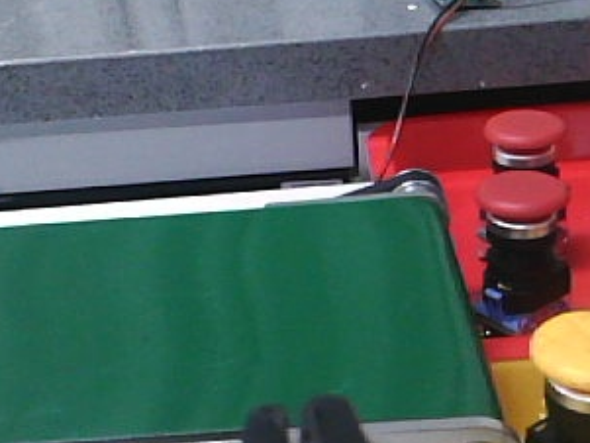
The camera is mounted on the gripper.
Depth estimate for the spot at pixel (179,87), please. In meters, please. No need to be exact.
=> 0.56
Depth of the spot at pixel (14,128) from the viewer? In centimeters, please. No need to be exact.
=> 59
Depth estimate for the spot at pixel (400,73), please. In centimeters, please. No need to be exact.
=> 56
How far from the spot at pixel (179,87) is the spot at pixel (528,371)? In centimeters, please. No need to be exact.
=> 28
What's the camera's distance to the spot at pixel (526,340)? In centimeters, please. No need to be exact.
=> 38
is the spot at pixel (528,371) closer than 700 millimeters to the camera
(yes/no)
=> Yes.
